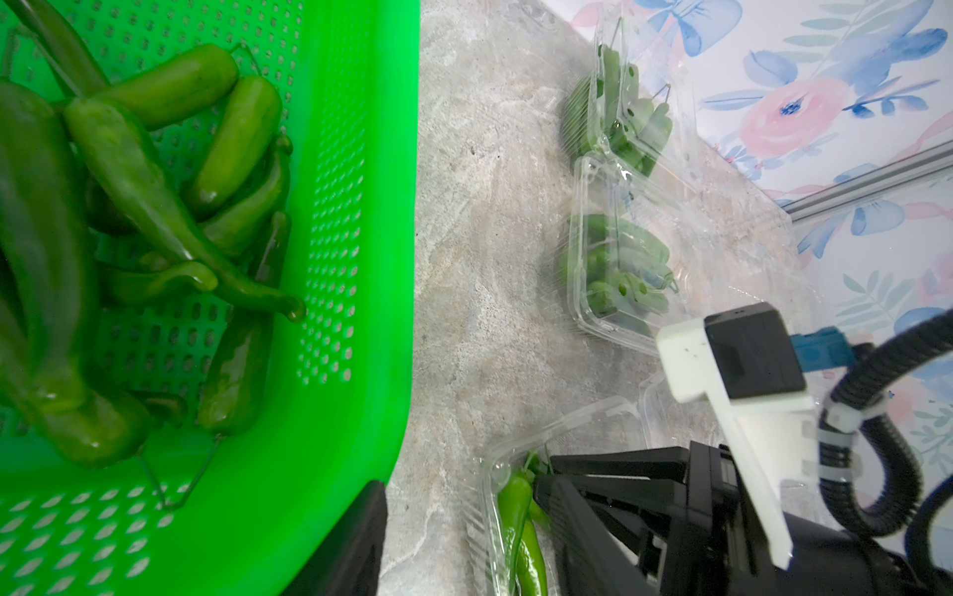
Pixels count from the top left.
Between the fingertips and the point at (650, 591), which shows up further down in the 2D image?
the point at (650, 591)
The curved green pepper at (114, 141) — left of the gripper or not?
yes
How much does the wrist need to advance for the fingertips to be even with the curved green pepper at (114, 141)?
around 0.067 meters
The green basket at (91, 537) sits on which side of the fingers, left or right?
left
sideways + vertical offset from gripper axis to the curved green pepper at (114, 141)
0.126 meters to the left / 0.083 meters up
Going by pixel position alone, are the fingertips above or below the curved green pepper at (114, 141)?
below
